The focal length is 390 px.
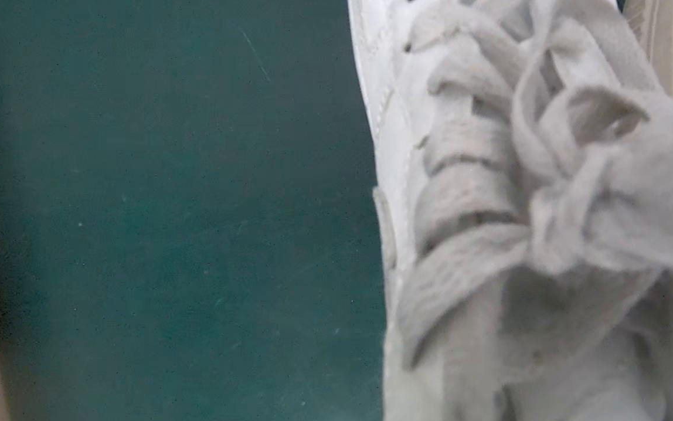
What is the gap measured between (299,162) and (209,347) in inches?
3.21

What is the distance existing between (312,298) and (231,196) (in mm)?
54

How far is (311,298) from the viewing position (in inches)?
6.77

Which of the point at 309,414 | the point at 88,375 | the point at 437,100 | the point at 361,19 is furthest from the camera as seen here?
the point at 88,375

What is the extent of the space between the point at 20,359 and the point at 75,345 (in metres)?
0.022

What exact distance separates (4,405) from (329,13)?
0.194 meters

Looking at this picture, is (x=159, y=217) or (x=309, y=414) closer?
(x=309, y=414)

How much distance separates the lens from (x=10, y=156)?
0.205 metres

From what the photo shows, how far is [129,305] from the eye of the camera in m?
0.188

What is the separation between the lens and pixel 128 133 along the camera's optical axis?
0.196 metres

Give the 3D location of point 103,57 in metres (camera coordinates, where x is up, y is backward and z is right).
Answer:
(0.060, -0.201, -0.095)

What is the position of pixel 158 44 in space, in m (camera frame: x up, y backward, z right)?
(0.066, -0.197, -0.073)

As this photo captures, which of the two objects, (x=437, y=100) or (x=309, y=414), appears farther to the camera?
(x=309, y=414)

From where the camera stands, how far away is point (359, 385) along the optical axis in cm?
16.4

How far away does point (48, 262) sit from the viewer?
197mm

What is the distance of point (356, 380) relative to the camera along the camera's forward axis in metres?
0.165

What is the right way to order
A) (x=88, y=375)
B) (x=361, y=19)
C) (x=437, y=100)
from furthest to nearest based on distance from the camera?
(x=88, y=375)
(x=361, y=19)
(x=437, y=100)

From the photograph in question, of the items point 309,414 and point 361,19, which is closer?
point 361,19

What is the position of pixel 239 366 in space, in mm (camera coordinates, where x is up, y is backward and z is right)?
(-61, -176, -38)

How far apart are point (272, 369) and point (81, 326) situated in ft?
0.265

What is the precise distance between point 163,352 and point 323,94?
12.1 cm

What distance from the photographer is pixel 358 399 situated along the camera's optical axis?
0.164m

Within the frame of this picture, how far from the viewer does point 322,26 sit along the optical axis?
0.182 metres
